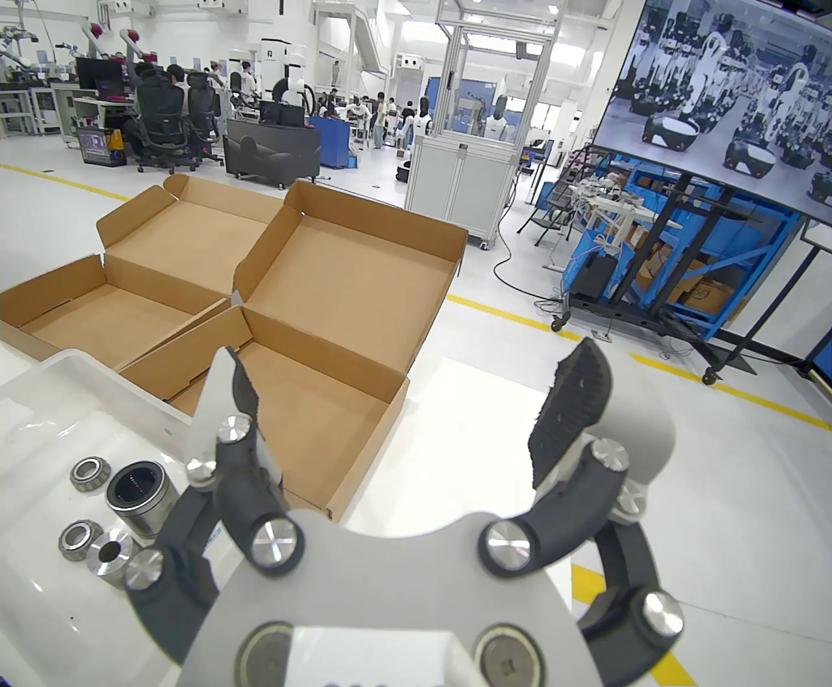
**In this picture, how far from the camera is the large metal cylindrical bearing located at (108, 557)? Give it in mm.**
242 mm

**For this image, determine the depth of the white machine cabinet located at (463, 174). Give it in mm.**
2870 mm

